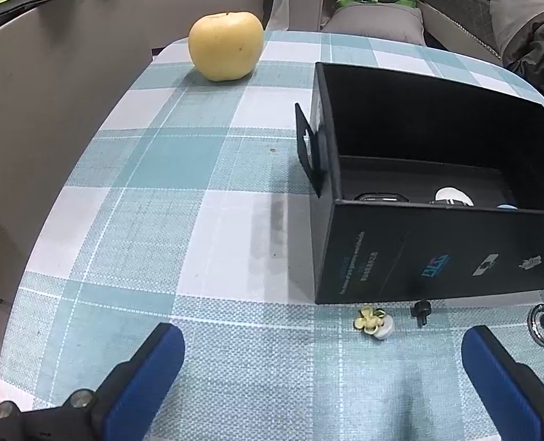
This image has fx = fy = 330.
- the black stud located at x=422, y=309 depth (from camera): 0.141 m.
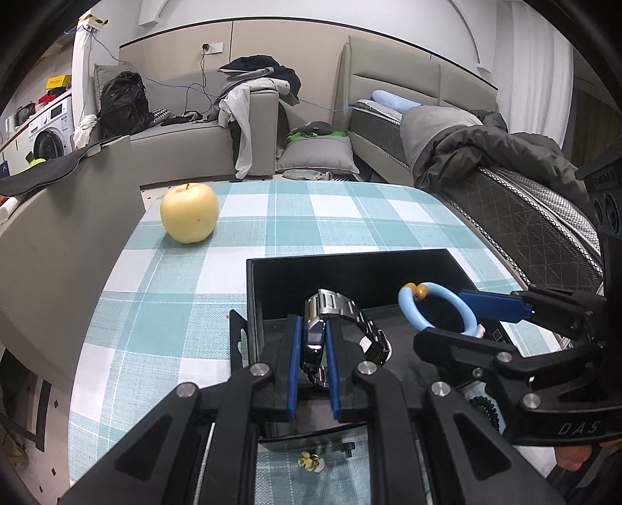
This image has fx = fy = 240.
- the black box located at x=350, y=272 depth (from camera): 0.185 m.
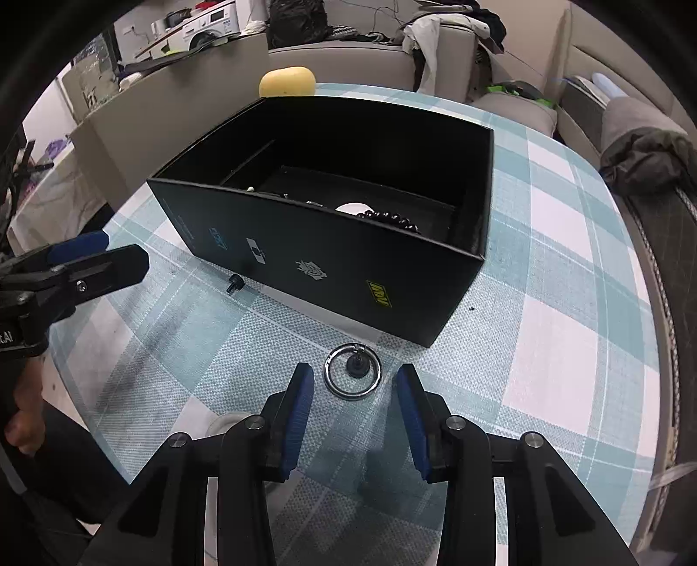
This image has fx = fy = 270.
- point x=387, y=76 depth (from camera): 0.913 m.
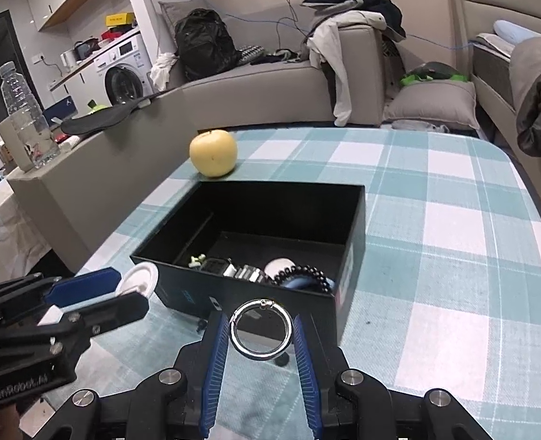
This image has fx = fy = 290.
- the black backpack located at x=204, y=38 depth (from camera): 1.421 m.
